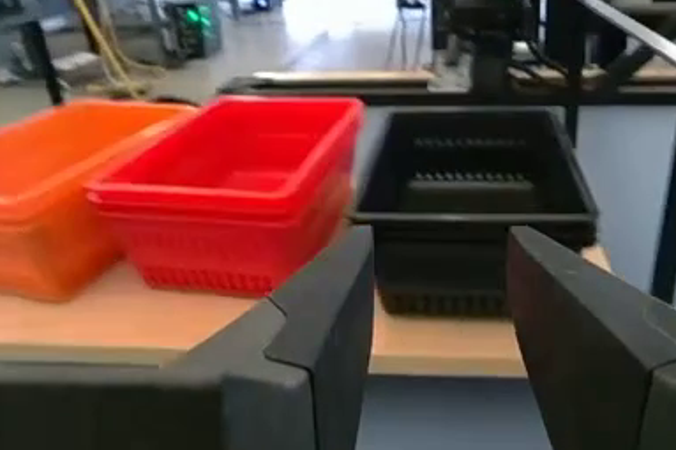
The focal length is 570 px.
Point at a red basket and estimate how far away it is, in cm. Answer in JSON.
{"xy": [221, 205], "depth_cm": 27.5}
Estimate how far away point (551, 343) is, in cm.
8.3
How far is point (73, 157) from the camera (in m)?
0.419
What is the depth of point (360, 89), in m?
0.794
